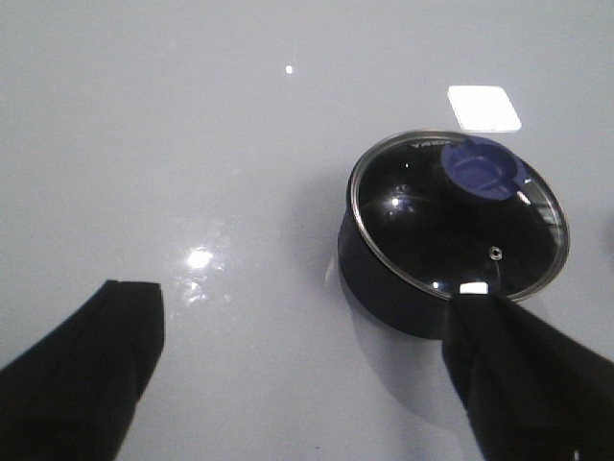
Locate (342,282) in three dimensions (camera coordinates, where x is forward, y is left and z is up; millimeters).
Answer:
(416, -31, -63)

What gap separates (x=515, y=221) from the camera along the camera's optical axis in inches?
14.07

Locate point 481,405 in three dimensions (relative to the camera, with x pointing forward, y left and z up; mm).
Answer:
(91, -33, -37)

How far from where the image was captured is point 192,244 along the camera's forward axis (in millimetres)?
419

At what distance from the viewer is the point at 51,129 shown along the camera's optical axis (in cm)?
47.2

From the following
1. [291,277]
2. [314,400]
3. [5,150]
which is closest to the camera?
[314,400]

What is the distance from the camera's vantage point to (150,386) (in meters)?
0.348

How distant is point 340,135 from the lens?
518mm

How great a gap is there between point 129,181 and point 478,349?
1.350 ft

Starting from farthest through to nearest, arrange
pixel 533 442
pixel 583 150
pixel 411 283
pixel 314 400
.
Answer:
pixel 583 150
pixel 314 400
pixel 411 283
pixel 533 442

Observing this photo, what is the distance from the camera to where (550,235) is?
0.359 m

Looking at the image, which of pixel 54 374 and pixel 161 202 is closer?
pixel 54 374

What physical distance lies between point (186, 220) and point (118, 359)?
1.168 ft

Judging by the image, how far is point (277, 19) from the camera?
62.8 centimetres

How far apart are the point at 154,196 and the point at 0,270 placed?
0.134 meters

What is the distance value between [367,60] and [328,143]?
15.7cm

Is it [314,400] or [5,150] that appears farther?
[5,150]

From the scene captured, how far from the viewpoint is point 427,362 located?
1.260 ft

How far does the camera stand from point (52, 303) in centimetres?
37.4

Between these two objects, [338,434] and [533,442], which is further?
[338,434]

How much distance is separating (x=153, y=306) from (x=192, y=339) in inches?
11.17

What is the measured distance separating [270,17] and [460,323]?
1.971 feet

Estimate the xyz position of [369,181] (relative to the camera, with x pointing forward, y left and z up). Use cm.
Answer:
(36.7, -4.8, 2.4)
